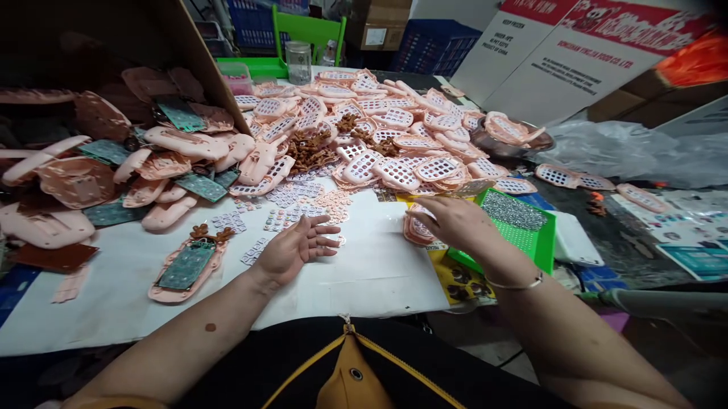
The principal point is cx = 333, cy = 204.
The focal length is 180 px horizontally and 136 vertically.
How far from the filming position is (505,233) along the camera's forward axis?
0.374 meters

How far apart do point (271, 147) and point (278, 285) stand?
314 millimetres

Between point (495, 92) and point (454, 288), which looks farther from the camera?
point (495, 92)

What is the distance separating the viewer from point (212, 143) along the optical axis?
1.076 feet

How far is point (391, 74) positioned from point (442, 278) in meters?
1.020

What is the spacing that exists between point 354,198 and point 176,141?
338 mm

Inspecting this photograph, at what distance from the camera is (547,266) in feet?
1.013

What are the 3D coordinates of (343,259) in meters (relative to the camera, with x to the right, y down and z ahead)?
(0.017, 0.126, 0.310)

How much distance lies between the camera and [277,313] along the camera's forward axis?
0.852 feet

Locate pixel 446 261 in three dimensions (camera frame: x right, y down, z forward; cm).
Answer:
(20.3, 14.0, 32.7)

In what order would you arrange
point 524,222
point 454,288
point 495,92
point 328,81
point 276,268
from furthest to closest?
point 495,92 → point 328,81 → point 524,222 → point 454,288 → point 276,268

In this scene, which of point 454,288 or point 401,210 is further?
point 401,210

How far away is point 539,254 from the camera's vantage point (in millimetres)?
336

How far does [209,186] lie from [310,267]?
0.869 ft

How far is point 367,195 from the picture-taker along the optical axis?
397mm

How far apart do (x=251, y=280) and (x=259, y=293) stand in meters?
0.026

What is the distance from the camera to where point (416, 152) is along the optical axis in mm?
424

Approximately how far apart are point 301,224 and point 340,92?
0.493m

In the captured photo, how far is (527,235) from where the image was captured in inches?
14.83

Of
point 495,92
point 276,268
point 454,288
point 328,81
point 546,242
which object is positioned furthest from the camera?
point 495,92

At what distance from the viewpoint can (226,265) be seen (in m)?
0.288

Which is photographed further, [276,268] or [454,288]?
[454,288]

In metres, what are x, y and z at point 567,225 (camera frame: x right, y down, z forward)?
(0.497, 0.061, 0.385)
